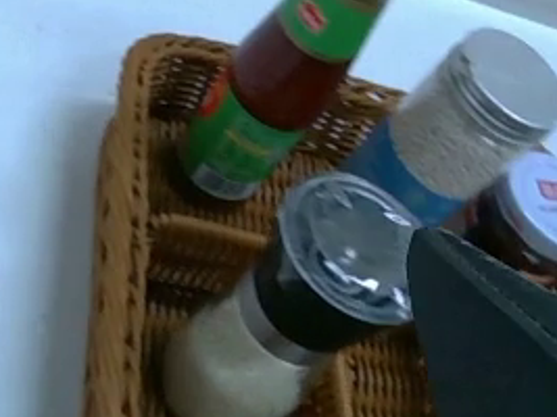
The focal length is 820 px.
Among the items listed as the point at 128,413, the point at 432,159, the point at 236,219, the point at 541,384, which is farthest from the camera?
the point at 236,219

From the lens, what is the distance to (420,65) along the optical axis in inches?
24.90

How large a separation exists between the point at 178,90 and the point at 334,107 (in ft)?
0.31

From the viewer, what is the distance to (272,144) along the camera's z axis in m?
0.39

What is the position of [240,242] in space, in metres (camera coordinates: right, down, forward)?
(-0.018, 0.015, 0.375)

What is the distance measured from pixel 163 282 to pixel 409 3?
0.39m

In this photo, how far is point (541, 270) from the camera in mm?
431

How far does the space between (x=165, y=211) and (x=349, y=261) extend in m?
0.17

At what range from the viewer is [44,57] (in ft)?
1.51

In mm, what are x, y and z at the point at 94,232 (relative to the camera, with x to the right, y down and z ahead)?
(-92, 12, 401)

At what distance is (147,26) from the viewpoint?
1.688 ft

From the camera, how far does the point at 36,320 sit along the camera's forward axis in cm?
37.0

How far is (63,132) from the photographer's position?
0.44 m

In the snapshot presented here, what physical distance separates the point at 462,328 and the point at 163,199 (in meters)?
0.33

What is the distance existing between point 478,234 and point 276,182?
0.12 m

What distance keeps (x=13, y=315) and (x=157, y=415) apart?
0.261ft

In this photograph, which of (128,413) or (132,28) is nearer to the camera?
(128,413)

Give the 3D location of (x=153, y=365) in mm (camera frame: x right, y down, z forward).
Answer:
(-59, 73, 380)

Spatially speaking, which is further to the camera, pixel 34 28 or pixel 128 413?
pixel 34 28

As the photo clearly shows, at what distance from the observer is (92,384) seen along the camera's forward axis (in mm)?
342

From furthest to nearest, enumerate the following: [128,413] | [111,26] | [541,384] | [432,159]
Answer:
[111,26] → [432,159] → [128,413] → [541,384]

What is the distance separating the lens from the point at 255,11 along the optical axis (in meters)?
0.58
